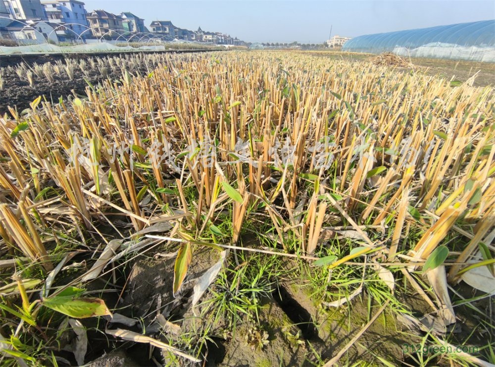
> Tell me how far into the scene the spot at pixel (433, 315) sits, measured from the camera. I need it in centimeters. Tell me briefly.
Around 54 centimetres.
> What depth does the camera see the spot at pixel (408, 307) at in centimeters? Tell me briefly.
About 54 centimetres from the camera.
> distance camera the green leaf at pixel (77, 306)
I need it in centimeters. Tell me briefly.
Around 52 centimetres.
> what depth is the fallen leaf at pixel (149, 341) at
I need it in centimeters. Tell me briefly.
The depth is 53 centimetres.
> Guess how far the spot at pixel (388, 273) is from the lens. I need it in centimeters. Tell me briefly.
The depth is 55 centimetres.
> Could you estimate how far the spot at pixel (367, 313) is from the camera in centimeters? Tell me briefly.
Its depth is about 55 centimetres.
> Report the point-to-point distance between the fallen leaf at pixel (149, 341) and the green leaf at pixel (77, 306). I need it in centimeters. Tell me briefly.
Roughly 15 centimetres.
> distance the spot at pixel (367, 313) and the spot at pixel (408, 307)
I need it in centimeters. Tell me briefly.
8 centimetres
